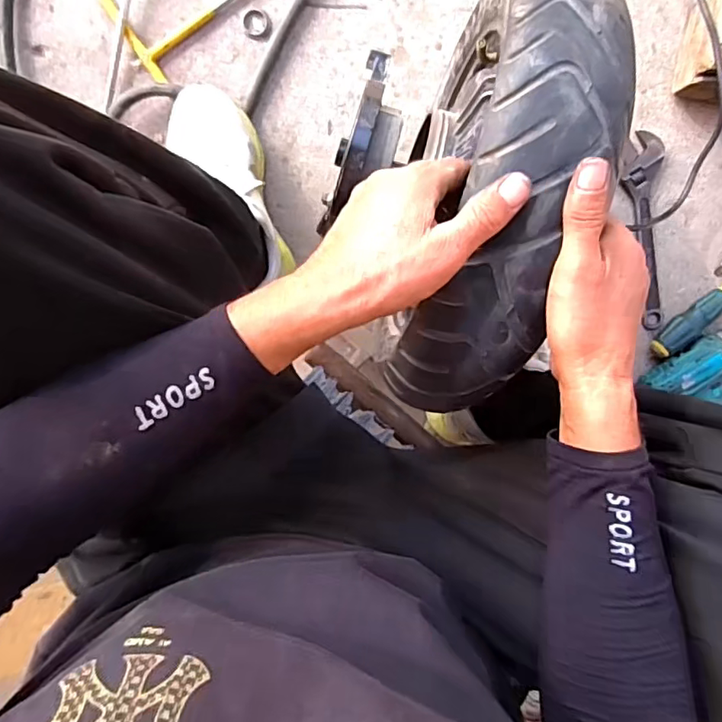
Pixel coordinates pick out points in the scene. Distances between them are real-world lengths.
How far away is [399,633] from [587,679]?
0.389 feet

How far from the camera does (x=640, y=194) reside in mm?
627

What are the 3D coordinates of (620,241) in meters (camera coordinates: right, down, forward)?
(0.157, -0.073, 0.310)

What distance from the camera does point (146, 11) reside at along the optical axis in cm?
63.9

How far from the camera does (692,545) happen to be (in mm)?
322

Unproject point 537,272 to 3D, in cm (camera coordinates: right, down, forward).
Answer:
(10.4, -5.3, 30.7)

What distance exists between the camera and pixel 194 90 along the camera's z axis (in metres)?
0.618

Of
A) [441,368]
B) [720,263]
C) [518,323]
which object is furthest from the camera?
[720,263]

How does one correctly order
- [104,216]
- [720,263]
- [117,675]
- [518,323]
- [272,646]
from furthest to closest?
1. [720,263]
2. [518,323]
3. [104,216]
4. [272,646]
5. [117,675]

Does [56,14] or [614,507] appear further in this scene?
[56,14]

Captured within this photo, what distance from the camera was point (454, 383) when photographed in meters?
0.375

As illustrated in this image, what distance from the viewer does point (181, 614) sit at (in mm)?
266

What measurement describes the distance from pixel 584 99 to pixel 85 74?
0.627m

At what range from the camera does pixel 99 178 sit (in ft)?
0.977

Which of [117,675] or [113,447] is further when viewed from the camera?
[113,447]

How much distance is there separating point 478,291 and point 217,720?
0.772 feet

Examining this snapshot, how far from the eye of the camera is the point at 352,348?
701 millimetres

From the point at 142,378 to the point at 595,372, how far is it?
0.789 ft

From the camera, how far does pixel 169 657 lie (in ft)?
0.786

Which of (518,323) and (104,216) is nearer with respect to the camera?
(104,216)

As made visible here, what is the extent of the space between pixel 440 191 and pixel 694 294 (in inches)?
20.31

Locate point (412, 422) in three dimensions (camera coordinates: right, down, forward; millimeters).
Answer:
(58, 62, 593)

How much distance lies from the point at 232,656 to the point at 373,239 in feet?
0.669
